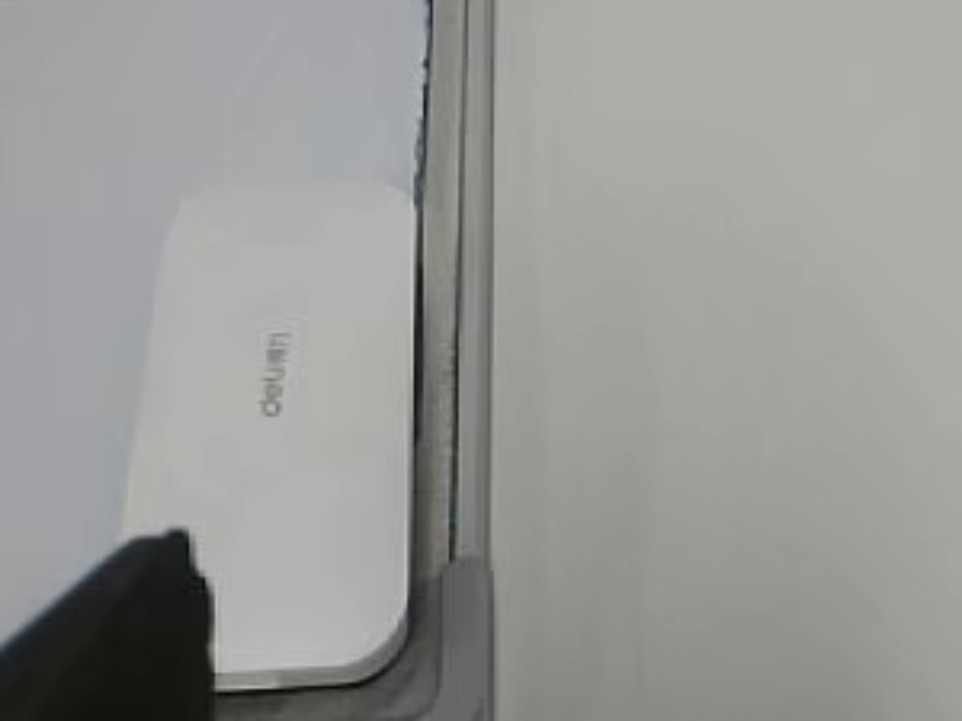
The physical width of the eraser at pixel [277, 421] comes out to 6.6cm.
Seen from the camera, the white counter at pixel [937, 171] lies at a depth of 43.6cm.
The distance from the white counter at pixel [937, 171] to the eraser at pixel [277, 421] is 19.4cm.
